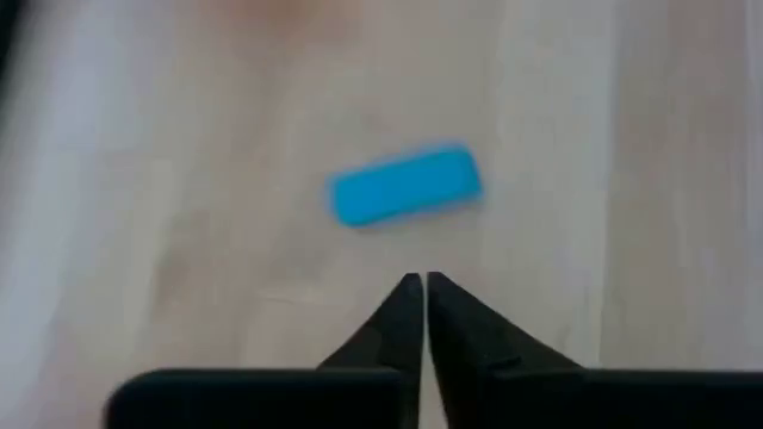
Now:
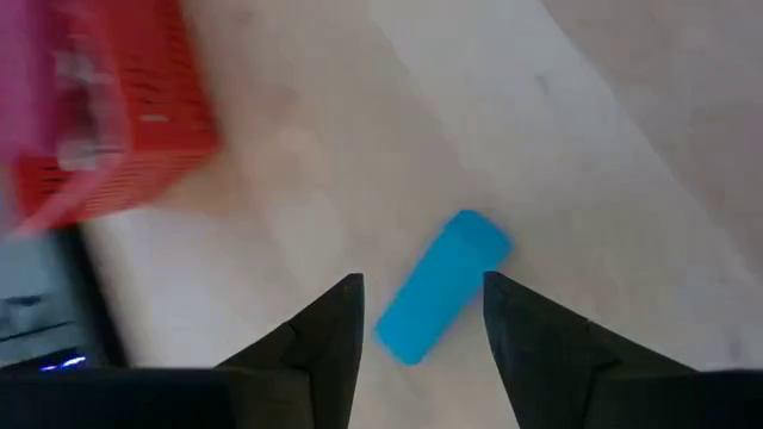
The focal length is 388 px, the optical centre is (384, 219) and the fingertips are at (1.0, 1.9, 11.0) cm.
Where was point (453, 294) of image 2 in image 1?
[409, 195]
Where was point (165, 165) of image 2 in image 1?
out of view
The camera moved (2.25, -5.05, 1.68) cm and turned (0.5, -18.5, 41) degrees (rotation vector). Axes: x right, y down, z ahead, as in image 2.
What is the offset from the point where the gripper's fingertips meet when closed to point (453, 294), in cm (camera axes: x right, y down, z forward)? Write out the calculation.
In image 1: (409, 195)
Lens distortion: small
Without the rotation = (409, 195) rotated by (-0.5, 18.5, -41) degrees = (508, 140)
Disparity in y = 140 - 294 = -154 px
Pixels from centre = 140 - 219 = -79 px
Depth = (focal length * move down - pixels from centre * move ahead) / disparity = (388 * (-5.05) - (-79) * 1.68) / (-154) = (-1959.4 - (-132.72)) / (-154) = -1826.68 / (-154) = 11.9 cm
Right of the camera = (x - centre x) * depth / focal length = (453 - 384) * 11.9 / 388 = 2.1 cm
Down from the camera = (y - centre y) * depth / focal length = (294 - 219) * 11.9 / 388 = 2.3 cm
From the fingertips = (right, down, depth) - fingertips = (2.1, 2.3, 11.9) - (1.0, 1.9, 11.0) = (1.1, 0.4, 0.9) cm
Between the fingers? maybe
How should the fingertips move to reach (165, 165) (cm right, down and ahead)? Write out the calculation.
In image 1: out of view, so can't triangulate
Depth ~ 17.7 cm
Right of the camera = (x - centre x) * depth / focal length = (165 - 384) * 17.7 / 388 = -10.0 cm
Down from the camera = (y - centre y) * depth / focal length = (165 - 219) * 17.7 / 388 = -2.5 cm
From the fingertips = (right, down, depth) - fingertips = (-10.0, -2.5, 17.7) - (1.0, 1.9, 11.0) = (-11.0, -4.4, 6.7) cm
Between the fingers? no
